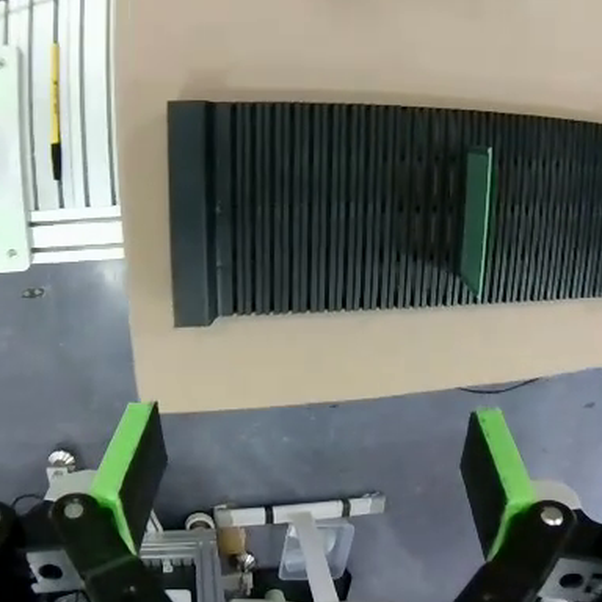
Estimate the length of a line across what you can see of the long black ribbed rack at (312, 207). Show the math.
True size ≈ 17.4 cm
Edge pixels: (417, 108), (417, 306)
Apparent size = 306 − 108 = 198 px
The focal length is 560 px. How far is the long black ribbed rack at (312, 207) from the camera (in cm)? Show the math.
Distance = focal length × true size ÷ apparent size = 560 × 17.4 ÷ 198 = 49.2 cm
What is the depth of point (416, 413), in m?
1.591
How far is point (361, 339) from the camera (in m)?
0.518
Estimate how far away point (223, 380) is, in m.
0.506
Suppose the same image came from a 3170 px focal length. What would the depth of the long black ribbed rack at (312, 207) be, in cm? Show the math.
Distance = focal length × true size ÷ apparent size = 3170 × 17.4 ÷ 198 = 278.6 cm
